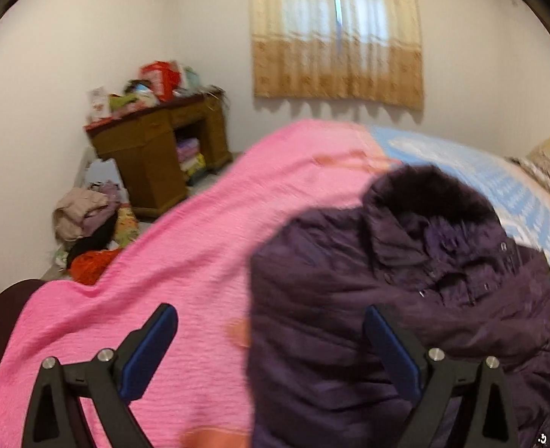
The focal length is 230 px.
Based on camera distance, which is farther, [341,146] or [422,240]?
[341,146]

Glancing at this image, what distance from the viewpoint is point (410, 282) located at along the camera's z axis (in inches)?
8.67

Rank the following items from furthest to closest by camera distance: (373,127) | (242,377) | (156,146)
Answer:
1. (156,146)
2. (373,127)
3. (242,377)

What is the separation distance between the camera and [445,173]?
0.292 metres

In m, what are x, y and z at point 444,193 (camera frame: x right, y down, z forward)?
(0.274, -0.055, 0.301)

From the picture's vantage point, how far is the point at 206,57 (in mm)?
1691

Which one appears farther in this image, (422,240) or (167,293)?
(422,240)

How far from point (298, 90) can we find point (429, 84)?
1156mm

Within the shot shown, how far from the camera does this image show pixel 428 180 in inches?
11.77

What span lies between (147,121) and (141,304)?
126.5 cm

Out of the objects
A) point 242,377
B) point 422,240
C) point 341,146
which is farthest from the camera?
point 341,146

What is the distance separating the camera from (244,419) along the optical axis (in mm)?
132

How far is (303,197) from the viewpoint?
381 mm

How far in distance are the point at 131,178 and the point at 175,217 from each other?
118.1 cm

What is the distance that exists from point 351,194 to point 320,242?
178 mm

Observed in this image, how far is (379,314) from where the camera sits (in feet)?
0.317

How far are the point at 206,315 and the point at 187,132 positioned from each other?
6.109 ft

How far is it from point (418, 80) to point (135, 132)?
6.833 ft

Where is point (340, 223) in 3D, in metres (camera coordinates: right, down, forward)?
(0.083, -0.001, 0.286)

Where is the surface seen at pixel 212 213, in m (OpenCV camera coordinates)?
(-0.100, -0.017, 0.365)

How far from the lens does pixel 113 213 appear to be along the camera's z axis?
114.4cm

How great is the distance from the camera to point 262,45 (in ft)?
4.986

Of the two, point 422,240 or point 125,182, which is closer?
point 422,240
